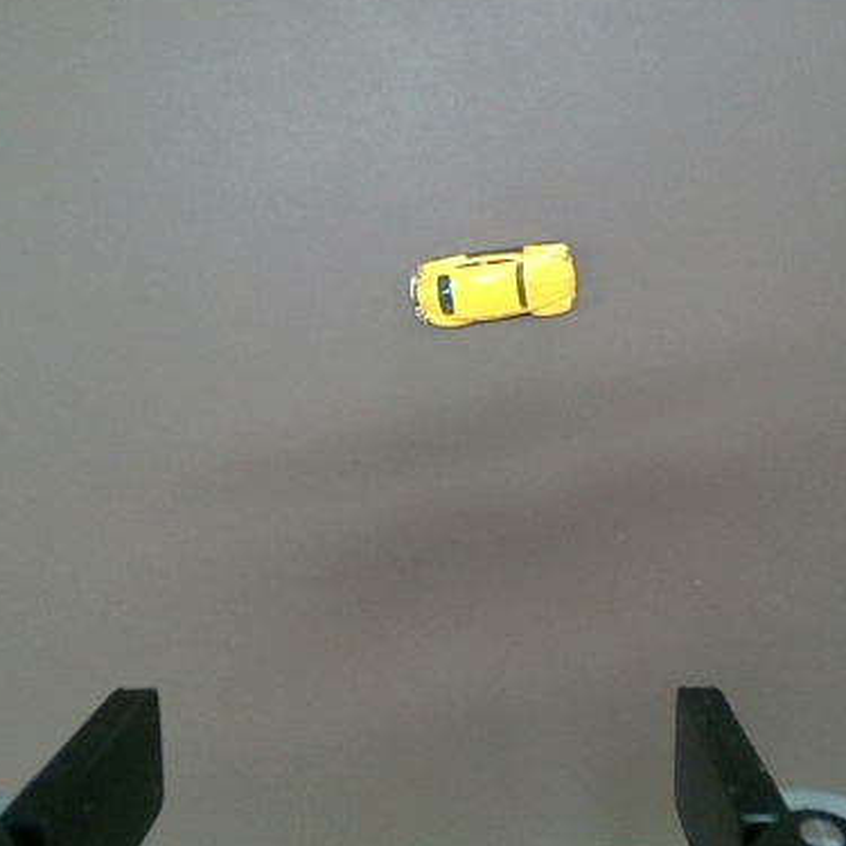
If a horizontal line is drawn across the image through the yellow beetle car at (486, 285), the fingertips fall below it.
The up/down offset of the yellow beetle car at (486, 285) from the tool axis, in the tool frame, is 8cm up.
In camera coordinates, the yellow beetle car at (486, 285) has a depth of 57cm.
